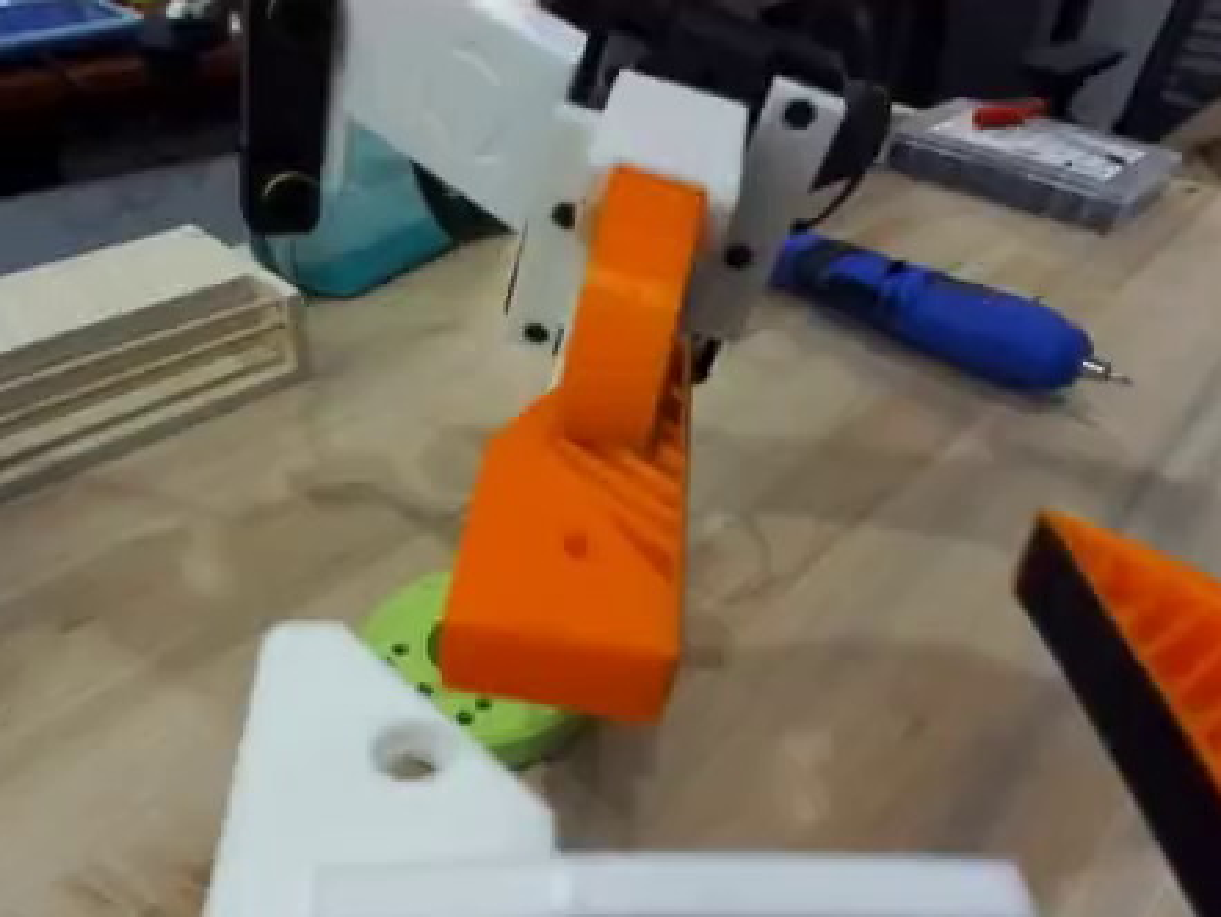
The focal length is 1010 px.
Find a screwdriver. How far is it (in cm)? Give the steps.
Pixel: (995, 332)
Edge pixels: (940, 357), (965, 283)
Size in pixels = √((965 − 940)² + (357 − 283)²) = 78 px
Physical size ≈ 4.3 cm
Depth = focal length × physical size / size in pixels = 1010 × 4.3 / 78 = 55.7 cm
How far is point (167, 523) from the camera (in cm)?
44.8
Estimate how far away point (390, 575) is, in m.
0.425
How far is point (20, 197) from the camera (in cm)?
136.8
